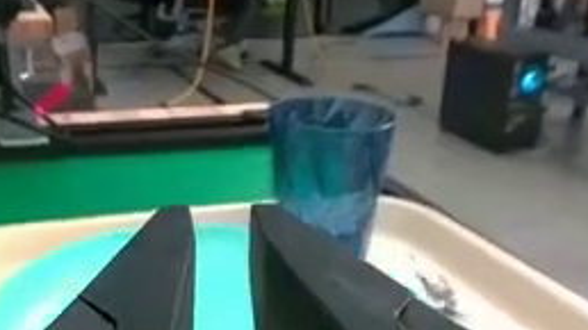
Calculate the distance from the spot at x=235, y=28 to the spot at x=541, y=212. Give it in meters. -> Looks like 2.126 m.
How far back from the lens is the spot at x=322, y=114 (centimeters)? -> 55.3 cm.
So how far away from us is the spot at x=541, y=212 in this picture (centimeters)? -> Its depth is about 286.0 cm.
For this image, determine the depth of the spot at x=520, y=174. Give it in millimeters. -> Roughly 3269 mm.
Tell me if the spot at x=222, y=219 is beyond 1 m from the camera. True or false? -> False
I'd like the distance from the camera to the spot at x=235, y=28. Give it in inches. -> It's roughly 169.8 in from the lens.
